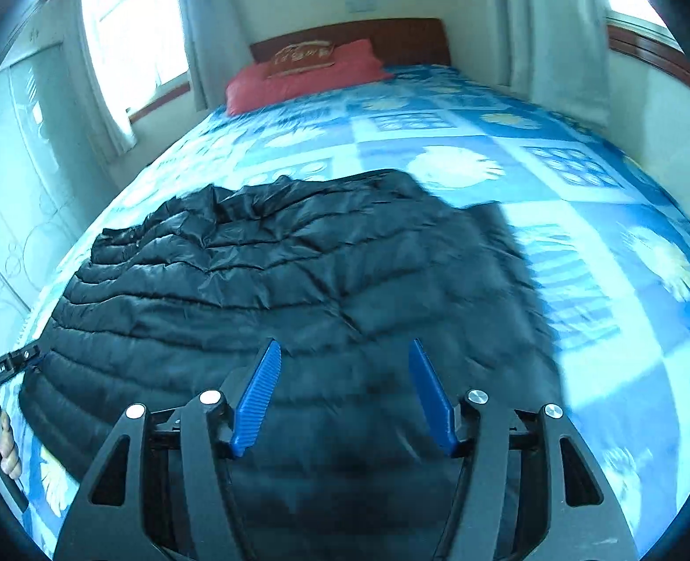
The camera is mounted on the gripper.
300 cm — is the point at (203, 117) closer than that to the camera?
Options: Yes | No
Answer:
Yes
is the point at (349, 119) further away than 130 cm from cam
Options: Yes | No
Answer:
No
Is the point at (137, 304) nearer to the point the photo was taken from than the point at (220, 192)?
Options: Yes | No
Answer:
Yes
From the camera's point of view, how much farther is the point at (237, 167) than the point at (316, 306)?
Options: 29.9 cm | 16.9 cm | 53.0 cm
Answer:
29.9 cm
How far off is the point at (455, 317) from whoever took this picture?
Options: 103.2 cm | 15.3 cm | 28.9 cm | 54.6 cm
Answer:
15.3 cm
